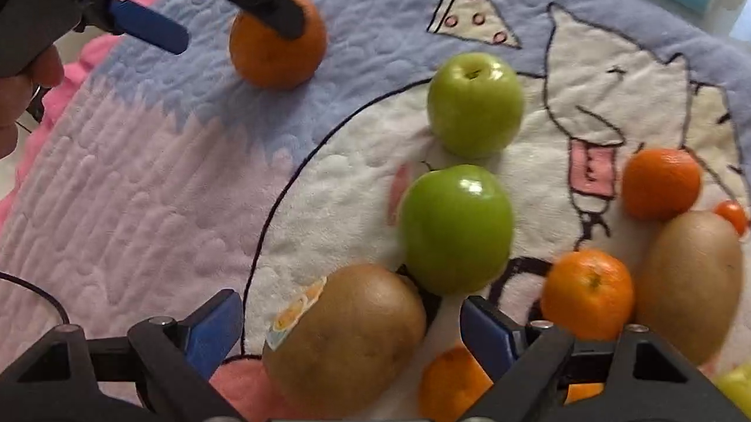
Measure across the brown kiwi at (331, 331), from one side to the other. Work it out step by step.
Physical size ≈ 4.6 cm
Opposite edges: (297, 299), (389, 386)
Size in the image = √((389 − 297)² + (386 − 299)²) = 127 px
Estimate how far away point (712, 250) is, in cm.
12.5
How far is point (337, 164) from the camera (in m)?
0.214
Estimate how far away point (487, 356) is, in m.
0.106
